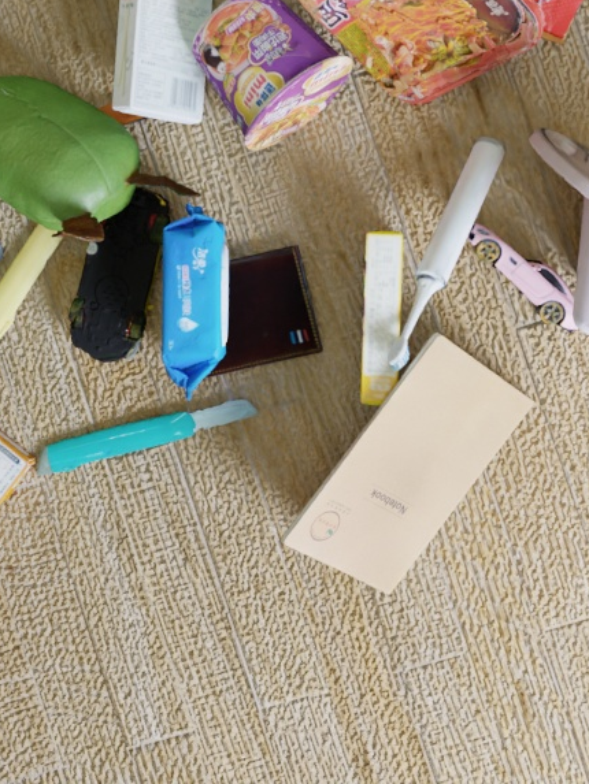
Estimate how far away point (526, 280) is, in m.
1.018
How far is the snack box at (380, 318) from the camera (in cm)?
103.7
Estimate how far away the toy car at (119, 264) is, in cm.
108.8
